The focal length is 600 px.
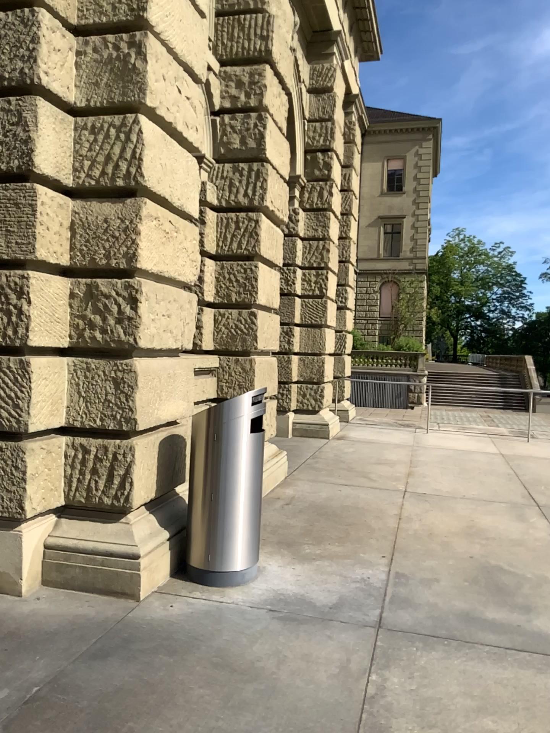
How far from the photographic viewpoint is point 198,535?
3922 mm

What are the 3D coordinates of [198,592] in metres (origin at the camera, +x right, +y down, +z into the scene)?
(-0.47, 1.43, 3.69)

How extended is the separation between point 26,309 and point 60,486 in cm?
114

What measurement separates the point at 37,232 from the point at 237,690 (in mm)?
2722

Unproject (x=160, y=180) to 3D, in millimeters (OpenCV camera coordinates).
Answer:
(-743, -1167, 3953)

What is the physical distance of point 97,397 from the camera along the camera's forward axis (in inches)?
153

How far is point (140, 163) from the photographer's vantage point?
12.7ft

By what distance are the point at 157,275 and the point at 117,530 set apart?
1.65 metres

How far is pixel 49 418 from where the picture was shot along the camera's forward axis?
148 inches

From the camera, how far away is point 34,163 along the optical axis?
3.67 m

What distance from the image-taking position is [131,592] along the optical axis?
3.65m

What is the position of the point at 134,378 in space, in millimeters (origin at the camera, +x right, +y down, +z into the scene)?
(-899, 126, 3896)

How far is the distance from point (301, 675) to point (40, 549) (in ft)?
5.99

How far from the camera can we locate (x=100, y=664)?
9.35 feet

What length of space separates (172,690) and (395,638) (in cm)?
119

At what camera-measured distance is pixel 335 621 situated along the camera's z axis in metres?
3.30

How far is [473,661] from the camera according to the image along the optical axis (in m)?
2.99
